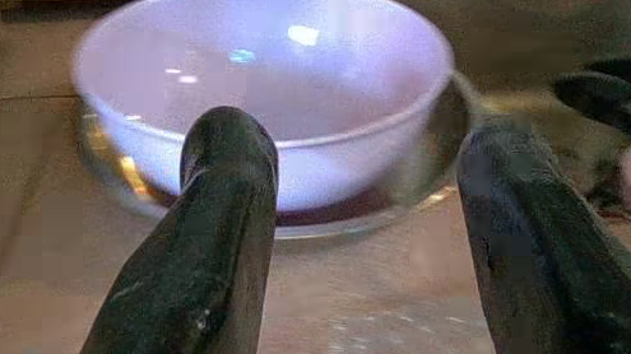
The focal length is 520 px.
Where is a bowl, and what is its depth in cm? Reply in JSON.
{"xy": [343, 70], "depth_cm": 26.2}
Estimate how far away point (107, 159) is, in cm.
19.9
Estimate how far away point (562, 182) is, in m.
0.077
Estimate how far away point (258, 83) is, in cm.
26.0
